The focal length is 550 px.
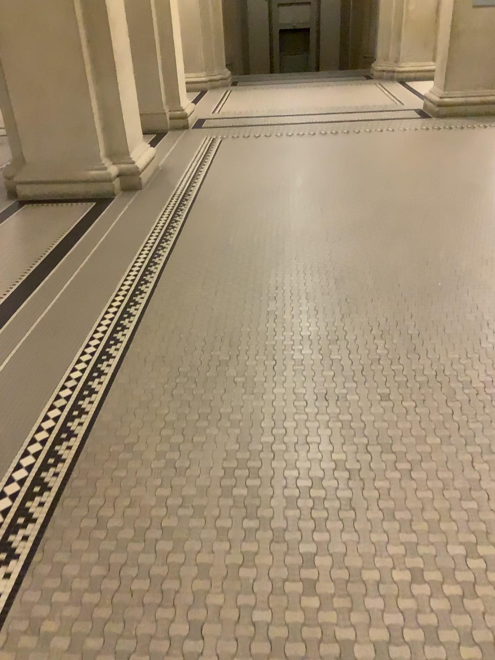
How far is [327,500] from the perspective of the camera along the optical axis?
64.9 inches

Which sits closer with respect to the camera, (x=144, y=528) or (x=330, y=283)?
(x=144, y=528)

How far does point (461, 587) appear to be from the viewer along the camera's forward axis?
1.38 metres

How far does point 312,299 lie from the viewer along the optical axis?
2.79 meters

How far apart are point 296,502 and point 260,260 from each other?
185 centimetres

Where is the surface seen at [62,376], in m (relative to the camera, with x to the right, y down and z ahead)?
(-0.77, 0.22, 2.29)

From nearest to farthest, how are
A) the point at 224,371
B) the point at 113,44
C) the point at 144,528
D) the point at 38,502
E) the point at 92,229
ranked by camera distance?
the point at 144,528, the point at 38,502, the point at 224,371, the point at 92,229, the point at 113,44

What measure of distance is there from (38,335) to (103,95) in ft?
8.26

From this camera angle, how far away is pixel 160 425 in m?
1.99

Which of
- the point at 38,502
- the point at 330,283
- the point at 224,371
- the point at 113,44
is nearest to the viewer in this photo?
the point at 38,502

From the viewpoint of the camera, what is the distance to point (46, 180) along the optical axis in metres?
4.54

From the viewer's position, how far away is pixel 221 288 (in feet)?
9.65

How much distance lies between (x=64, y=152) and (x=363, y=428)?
3.57 meters

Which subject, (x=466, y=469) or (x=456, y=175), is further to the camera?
(x=456, y=175)

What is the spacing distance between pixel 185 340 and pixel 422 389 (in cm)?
105

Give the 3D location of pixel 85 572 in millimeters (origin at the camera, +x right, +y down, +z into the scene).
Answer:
(-433, 670, 1471)

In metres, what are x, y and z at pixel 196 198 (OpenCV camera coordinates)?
(-0.40, -0.99, 4.37)

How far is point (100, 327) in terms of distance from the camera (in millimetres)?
2629

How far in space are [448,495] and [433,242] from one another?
6.87 feet

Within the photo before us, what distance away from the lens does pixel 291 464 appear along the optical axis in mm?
1787

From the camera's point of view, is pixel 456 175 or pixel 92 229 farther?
pixel 456 175

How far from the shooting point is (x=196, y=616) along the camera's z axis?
1.35 m

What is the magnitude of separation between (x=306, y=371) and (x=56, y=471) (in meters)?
1.02
